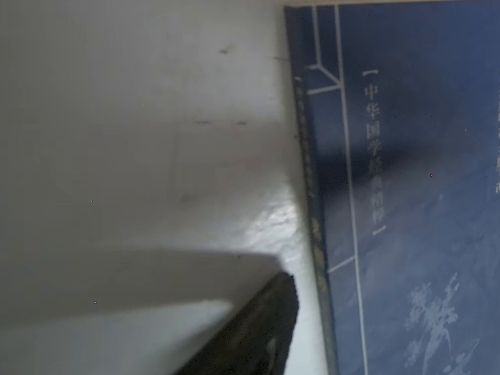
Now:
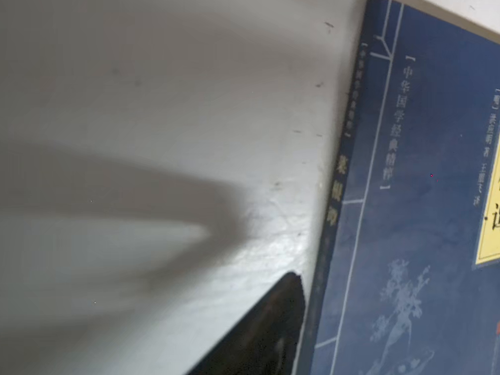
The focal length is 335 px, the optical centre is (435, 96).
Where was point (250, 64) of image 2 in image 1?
[87, 30]
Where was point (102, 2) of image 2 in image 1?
out of view
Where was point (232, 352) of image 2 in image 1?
on the gripper
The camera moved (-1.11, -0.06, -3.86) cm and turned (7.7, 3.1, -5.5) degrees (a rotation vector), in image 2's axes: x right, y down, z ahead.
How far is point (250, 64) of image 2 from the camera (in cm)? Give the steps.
Match in image 1: (87, 30)
Lens distortion: small
Without the rotation = (87, 30) rotated by (-7.7, -3.1, 5.5) degrees = (63, 38)
Disparity in x = 63 - 250 = -187 px
Pixels from centre = 63 - 435 = -372 px
Depth = (focal length * move right - pixels from centre * move ahead) / disparity = (335 * (-1.11) - (-372) * (-3.86)) / (-187) = (-371.85 - 1435.92) / (-187) = -1807.77 / (-187) = 9.7 cm
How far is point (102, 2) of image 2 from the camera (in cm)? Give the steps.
Match in image 1: out of view, so can't triangulate
Depth ≈ 7.2 cm
